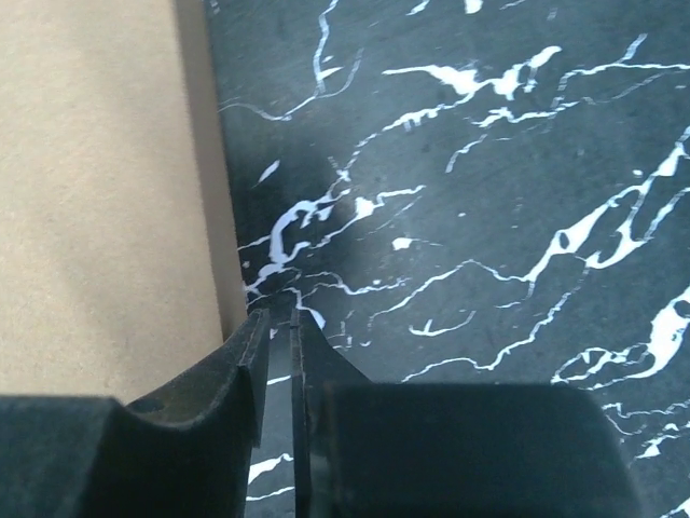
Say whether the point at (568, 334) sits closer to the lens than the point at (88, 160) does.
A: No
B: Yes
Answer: A
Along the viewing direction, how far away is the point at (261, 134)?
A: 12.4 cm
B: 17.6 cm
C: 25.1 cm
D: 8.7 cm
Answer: B
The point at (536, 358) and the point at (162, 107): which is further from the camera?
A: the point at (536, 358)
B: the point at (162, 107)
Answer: A
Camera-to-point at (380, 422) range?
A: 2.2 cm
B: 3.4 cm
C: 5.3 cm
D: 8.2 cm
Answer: B
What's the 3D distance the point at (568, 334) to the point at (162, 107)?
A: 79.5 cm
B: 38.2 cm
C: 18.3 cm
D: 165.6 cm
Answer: C
